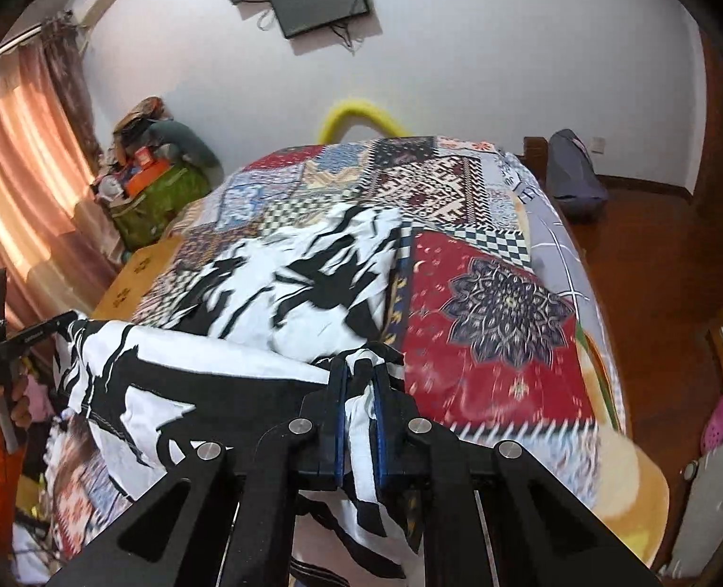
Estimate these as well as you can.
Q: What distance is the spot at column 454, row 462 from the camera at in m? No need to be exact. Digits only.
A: 0.06
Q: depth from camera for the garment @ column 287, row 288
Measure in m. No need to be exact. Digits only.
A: 0.31
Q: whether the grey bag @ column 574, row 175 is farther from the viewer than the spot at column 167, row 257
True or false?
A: True.
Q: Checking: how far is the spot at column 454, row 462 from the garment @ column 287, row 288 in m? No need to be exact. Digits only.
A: 0.27
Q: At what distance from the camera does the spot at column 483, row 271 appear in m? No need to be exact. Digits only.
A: 0.25
